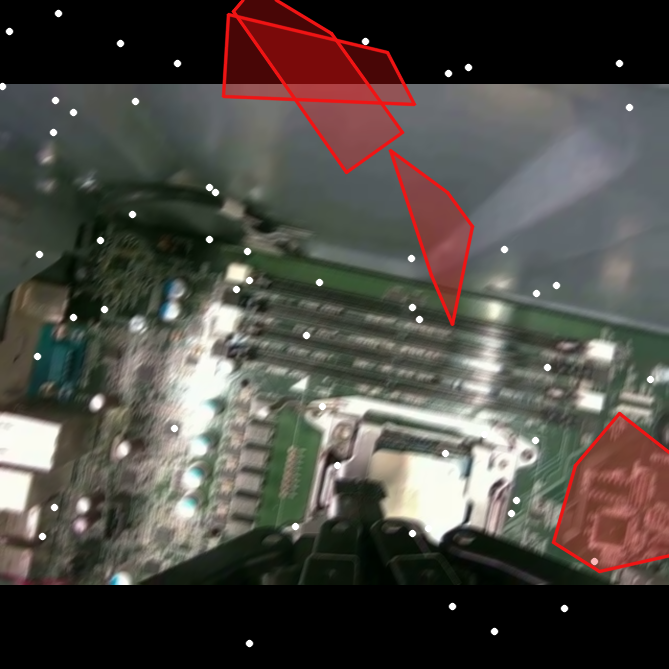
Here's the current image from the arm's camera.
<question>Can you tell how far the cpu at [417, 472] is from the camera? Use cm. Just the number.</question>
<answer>17.4</answer>
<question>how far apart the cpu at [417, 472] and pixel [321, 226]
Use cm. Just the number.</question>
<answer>10.8</answer>
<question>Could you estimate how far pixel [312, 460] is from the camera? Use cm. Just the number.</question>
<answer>18.1</answer>
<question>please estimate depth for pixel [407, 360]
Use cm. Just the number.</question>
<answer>18.0</answer>
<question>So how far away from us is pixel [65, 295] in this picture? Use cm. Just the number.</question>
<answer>15.3</answer>
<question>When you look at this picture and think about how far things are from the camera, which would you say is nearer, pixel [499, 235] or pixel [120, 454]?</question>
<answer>pixel [499, 235]</answer>
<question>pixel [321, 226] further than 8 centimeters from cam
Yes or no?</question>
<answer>Yes</answer>
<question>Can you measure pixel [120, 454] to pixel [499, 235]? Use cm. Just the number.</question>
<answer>16.1</answer>
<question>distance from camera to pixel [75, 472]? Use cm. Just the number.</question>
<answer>17.9</answer>
